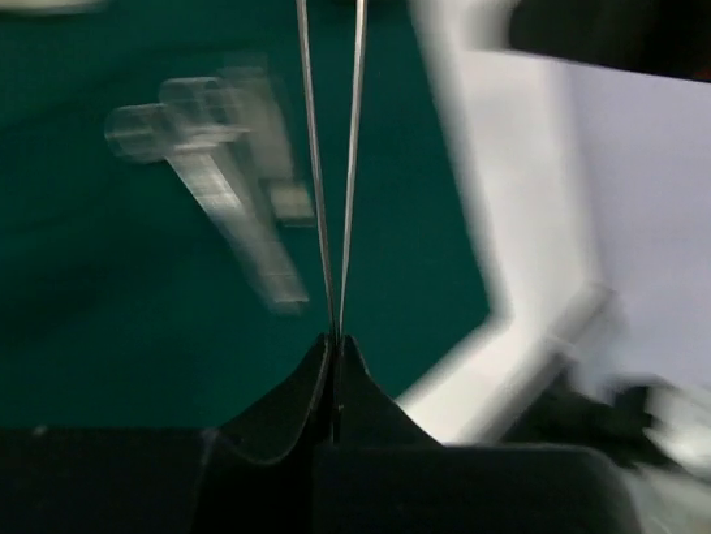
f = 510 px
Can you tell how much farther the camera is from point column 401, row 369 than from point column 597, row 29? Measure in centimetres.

24.6

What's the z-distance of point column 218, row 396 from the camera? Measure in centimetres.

31.3

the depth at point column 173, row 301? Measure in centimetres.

29.6

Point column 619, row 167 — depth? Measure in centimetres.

70.1

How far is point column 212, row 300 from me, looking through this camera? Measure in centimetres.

31.4

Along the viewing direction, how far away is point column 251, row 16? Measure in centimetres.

34.7

